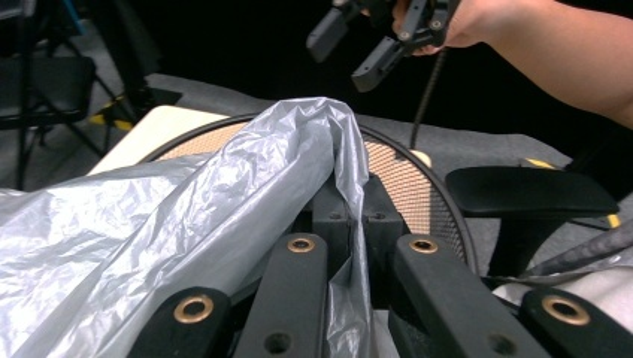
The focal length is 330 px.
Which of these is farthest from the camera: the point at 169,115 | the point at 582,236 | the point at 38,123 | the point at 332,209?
the point at 582,236

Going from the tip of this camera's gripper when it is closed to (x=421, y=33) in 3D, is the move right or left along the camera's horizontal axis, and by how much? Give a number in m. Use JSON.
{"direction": "right", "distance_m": 0.069}

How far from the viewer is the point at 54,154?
149.5 cm

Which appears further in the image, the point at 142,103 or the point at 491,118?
the point at 142,103

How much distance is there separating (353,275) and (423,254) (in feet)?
0.065

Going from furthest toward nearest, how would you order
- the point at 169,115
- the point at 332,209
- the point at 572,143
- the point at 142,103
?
the point at 142,103
the point at 572,143
the point at 169,115
the point at 332,209

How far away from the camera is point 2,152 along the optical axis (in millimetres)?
1484

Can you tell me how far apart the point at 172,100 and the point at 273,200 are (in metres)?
1.830

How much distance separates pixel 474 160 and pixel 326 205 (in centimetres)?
160.0

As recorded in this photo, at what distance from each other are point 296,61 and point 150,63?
0.790 metres

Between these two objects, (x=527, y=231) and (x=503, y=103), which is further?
(x=503, y=103)

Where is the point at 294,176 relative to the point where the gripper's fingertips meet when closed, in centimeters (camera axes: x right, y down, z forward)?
(-1.6, -0.8, -2.0)

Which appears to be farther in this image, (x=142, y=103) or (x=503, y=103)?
(x=142, y=103)

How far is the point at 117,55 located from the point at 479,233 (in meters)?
1.821

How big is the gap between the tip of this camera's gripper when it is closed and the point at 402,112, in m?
1.521

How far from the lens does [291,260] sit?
0.069 meters

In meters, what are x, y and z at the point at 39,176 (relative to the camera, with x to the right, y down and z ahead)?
(-1.210, -0.011, 1.403)

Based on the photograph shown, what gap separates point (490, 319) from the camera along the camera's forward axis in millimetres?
53

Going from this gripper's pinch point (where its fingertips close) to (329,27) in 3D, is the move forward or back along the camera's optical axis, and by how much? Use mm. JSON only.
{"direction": "forward", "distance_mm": 155}

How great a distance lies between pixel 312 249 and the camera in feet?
0.237

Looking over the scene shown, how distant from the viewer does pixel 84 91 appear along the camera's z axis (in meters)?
1.147

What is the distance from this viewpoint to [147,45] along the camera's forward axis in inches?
63.31

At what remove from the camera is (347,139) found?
0.332 ft

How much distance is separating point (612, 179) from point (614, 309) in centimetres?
136.4

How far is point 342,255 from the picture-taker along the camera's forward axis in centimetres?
8.3

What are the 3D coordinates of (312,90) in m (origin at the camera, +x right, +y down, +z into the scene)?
(-0.019, -0.431, 1.569)

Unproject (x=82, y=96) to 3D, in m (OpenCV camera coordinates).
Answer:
(-0.823, -0.293, 1.131)
